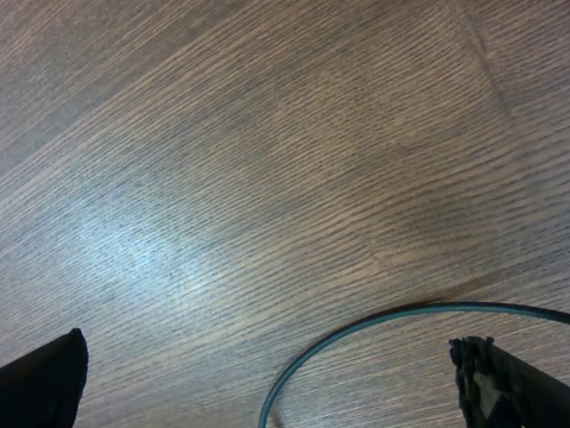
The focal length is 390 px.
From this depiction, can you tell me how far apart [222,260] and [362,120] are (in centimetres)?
10.1

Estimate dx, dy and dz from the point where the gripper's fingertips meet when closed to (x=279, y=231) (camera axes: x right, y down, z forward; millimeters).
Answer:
(0, -26, 102)

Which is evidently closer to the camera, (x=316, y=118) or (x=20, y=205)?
(x=316, y=118)

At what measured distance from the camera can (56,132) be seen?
0.227 m

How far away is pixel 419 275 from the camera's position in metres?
0.182

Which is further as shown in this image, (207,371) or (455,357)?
(207,371)

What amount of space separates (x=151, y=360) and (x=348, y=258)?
131 millimetres

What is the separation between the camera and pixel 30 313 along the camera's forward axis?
24.4 cm

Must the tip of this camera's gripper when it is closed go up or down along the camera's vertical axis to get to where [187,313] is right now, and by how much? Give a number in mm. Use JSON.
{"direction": "down", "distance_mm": 21}

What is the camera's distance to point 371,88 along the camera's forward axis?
0.180m

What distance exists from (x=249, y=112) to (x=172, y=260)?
9.2 centimetres

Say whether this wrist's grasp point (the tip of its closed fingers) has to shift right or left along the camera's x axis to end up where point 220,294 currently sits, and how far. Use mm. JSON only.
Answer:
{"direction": "left", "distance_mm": 32}

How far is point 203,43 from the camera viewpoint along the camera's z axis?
199mm

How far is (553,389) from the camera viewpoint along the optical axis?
0.068 metres

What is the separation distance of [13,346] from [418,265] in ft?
0.858

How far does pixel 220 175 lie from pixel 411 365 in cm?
13.4

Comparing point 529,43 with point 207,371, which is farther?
point 207,371

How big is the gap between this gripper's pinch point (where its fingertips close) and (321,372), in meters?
0.116

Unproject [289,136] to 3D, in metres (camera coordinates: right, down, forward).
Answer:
(0.002, -0.039, 0.192)

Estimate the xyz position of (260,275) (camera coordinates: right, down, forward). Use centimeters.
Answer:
(-1.3, 3.2, 20.1)

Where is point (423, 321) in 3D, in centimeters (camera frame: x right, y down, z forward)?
(6.6, 5.1, 18.4)

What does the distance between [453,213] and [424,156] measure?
2.9cm

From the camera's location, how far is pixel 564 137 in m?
0.163

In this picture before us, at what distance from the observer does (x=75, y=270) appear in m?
0.231

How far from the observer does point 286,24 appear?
0.188m

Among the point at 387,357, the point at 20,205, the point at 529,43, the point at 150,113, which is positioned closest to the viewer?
the point at 529,43

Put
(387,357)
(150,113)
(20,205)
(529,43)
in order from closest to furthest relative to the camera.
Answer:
1. (529,43)
2. (387,357)
3. (150,113)
4. (20,205)
